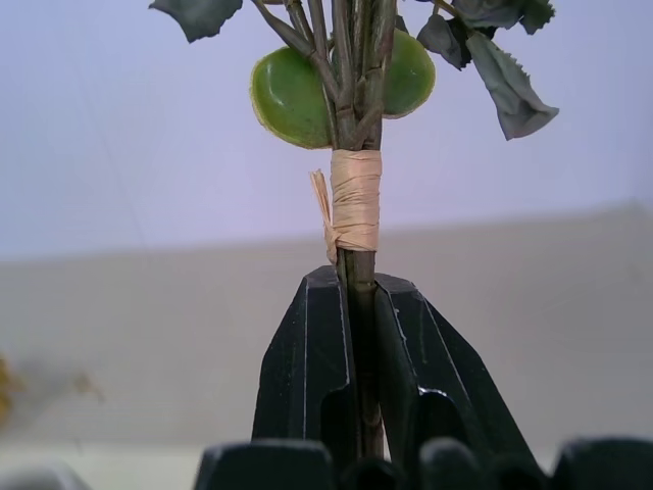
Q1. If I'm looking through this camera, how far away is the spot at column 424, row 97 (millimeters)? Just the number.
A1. 98

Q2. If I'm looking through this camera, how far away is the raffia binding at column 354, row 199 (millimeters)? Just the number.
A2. 90

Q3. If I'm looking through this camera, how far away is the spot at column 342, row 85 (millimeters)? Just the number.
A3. 90

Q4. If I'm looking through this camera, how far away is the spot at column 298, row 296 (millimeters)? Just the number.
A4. 83

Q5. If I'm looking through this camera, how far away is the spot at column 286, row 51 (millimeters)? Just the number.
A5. 93

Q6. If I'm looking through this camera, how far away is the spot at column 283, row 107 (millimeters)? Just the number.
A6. 91

